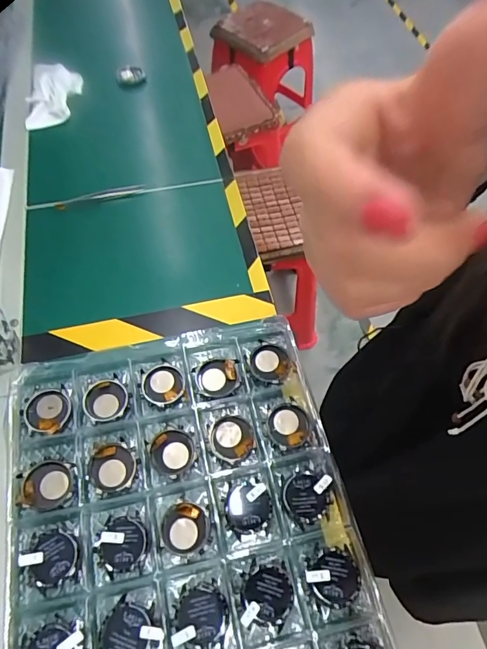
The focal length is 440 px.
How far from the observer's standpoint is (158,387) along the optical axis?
0.469m

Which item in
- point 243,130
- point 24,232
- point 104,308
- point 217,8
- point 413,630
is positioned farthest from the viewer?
point 217,8

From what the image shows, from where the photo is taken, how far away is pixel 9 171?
64.4 centimetres

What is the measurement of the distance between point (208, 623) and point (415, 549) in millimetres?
312

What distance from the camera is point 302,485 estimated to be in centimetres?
41.4

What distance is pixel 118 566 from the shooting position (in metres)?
0.382

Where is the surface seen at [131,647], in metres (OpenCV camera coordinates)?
(-0.089, 0.258, 0.352)

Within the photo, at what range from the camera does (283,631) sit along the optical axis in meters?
0.364

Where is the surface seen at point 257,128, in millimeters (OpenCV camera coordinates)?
(40, -547, 1232)

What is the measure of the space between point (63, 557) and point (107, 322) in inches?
9.70

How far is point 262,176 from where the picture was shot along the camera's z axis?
1104 millimetres

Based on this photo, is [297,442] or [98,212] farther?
[98,212]

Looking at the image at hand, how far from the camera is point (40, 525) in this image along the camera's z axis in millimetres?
397

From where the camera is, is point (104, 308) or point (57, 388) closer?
point (57, 388)

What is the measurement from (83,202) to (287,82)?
1290 millimetres

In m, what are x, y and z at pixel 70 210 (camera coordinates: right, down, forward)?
(-0.246, -0.162, 0.628)

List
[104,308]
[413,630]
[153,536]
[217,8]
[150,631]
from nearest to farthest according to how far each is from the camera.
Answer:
[150,631]
[153,536]
[104,308]
[413,630]
[217,8]

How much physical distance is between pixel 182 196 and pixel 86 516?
0.451 m

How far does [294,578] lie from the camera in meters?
0.380

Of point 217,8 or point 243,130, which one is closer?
point 243,130

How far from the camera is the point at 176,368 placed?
478 mm

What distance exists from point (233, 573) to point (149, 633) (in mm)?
80

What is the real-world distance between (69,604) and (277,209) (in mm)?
893
